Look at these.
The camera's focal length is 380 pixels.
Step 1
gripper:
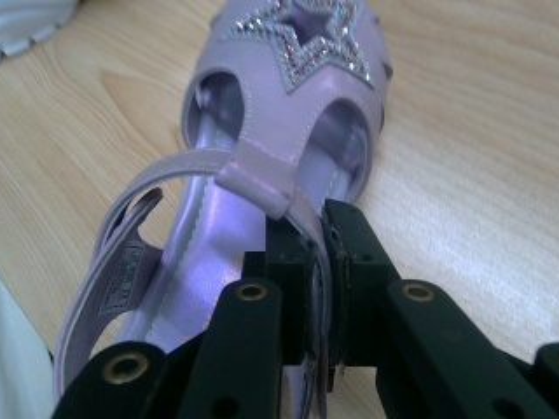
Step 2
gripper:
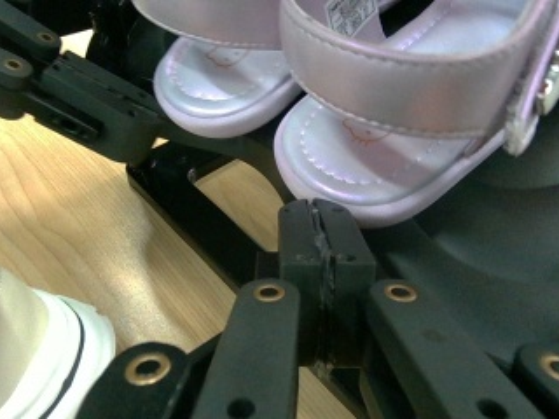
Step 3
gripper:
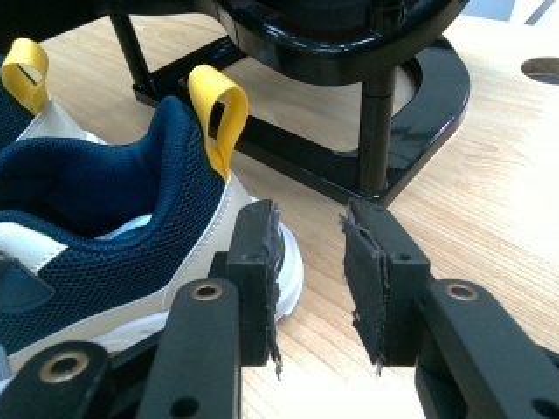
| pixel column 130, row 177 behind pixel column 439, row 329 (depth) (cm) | 10.5 |
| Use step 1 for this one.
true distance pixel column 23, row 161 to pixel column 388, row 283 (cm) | 19.0 |
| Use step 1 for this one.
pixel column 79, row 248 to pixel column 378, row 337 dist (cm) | 14.2 |
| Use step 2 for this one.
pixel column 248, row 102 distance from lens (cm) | 13.0 |
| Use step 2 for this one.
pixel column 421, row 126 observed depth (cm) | 8.0 |
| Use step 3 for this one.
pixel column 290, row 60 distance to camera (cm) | 17.4 |
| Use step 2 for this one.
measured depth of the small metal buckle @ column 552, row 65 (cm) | 7.7 |
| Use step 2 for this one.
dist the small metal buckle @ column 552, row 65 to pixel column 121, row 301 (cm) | 21.4 |
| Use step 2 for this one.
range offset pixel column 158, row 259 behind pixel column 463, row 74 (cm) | 16.1 |
